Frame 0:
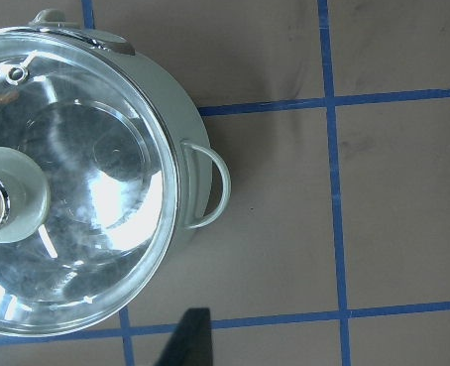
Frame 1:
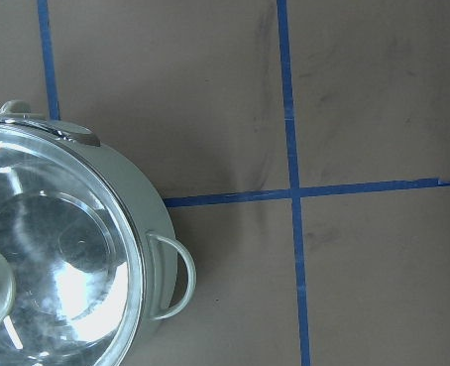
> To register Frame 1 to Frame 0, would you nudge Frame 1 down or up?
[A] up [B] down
[A]
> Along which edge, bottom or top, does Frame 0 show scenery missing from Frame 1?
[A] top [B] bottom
[B]
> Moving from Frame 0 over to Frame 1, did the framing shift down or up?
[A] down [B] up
[B]
